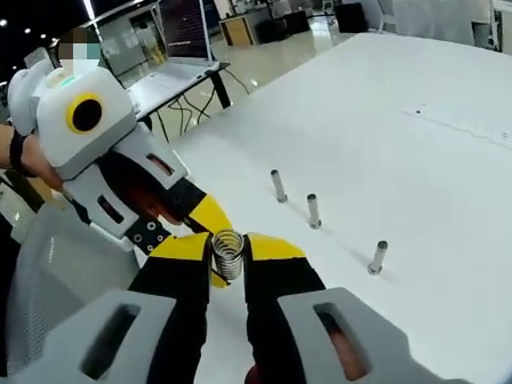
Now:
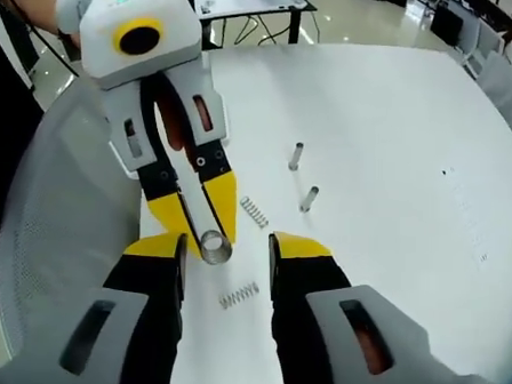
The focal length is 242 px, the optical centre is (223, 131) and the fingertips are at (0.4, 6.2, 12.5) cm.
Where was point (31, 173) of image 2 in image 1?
[23, 302]
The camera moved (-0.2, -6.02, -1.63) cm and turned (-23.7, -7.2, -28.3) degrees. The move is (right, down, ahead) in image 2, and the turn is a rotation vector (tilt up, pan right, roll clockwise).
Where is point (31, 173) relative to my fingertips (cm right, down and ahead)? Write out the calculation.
In image 1: (23, 302)
Lens distortion: too large to triangulate
Depth ≈ 23.0 cm
Right of the camera ≈ -24.0 cm
Down from the camera ≈ 5.3 cm
Offset = (right, down, depth) - fingertips = (-24.0, 5.3, 23.0) - (0.4, 6.2, 12.5) = (-24.4, -0.9, 10.5) cm
Between the fingers? no
